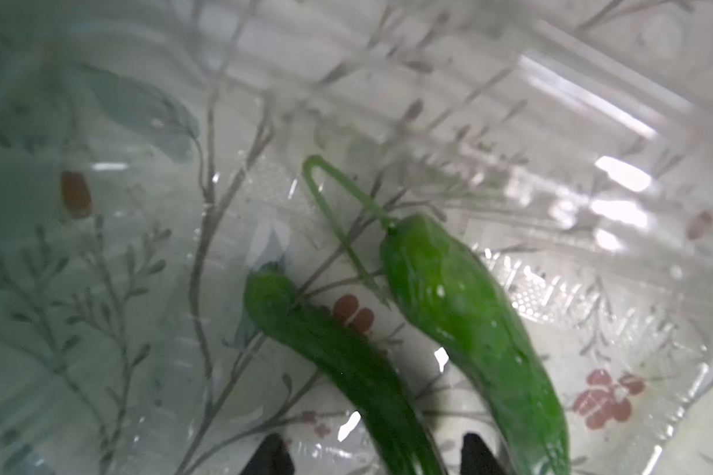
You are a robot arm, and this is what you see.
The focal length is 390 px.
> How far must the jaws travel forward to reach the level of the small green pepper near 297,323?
1.2 centimetres
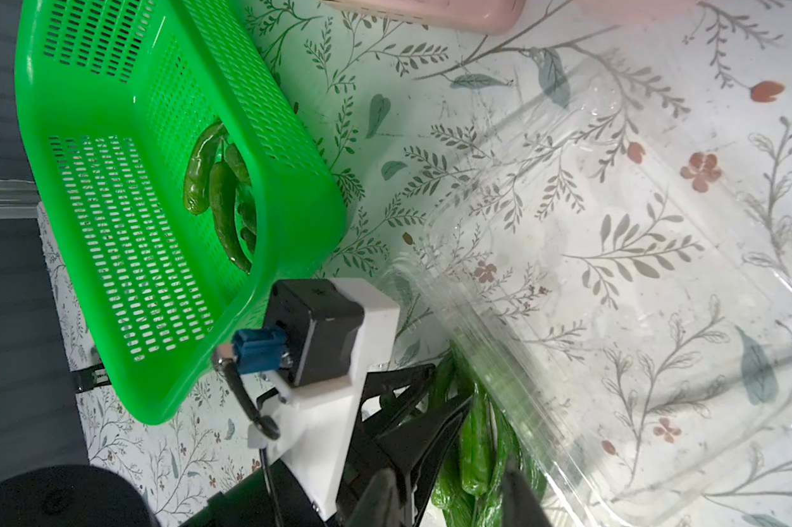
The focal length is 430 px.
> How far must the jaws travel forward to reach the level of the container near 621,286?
13.7 centimetres
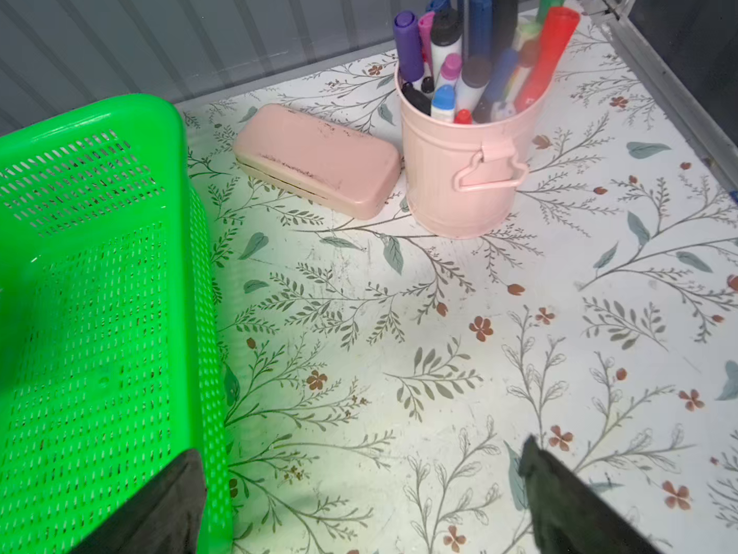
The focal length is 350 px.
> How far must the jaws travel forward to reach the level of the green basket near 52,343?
18.8 centimetres
